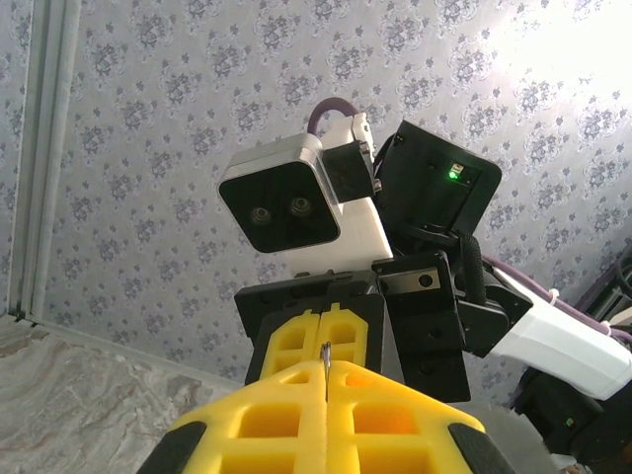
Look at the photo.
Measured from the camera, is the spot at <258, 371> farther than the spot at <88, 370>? no
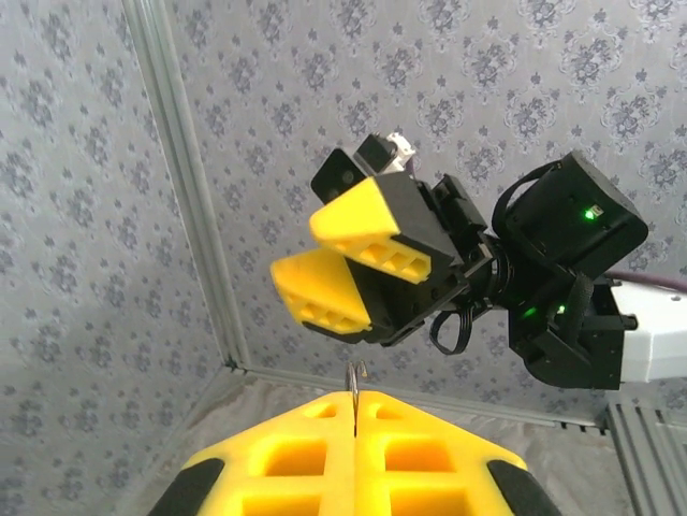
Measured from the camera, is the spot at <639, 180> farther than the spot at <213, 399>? no
